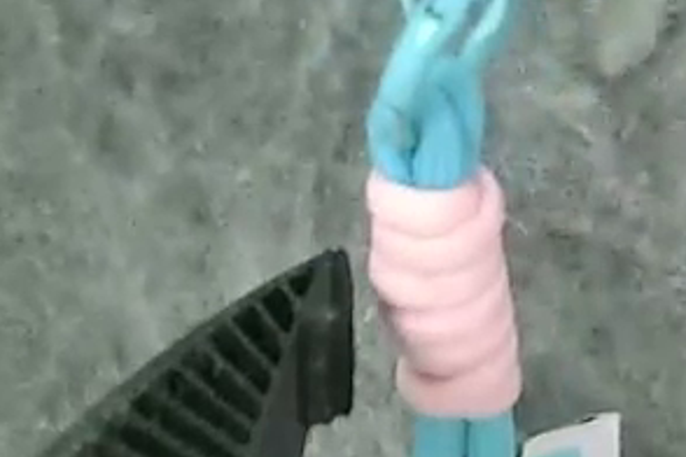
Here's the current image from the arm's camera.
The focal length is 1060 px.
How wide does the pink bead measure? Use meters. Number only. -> 0.015
